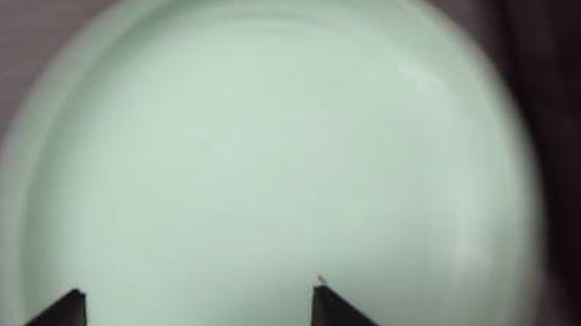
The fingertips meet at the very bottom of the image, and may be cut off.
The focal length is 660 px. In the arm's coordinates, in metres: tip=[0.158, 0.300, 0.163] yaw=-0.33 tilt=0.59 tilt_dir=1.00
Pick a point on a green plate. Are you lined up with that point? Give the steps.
Green plate: at (266, 125)
Going straight down, the gripper lands at: (141, 296)
Error right in the image ≈ 0.048 m
Error up in the image ≈ 0.069 m
Image right, in the arm's axes = (cos(yaw), sin(yaw)) = (cos(-0.33), sin(-0.33)) = (0.946, -0.324)
Image up, in the arm's axes = (-sin(yaw), cos(yaw)) = (0.324, 0.946)
Move = error right × image right + error up × image up = 0.048 × (0.946, -0.324) + 0.069 × (0.324, 0.946) = (0.068, 0.050) m
Target = tip + move = (0.158, 0.300) + (0.068, 0.050) = (0.226, 0.350) m
Length of the move = √(0.068² + 0.050²) = 0.084 m
Lined up (within 0.02 m)? 0.084 ≥ 0.02, so no
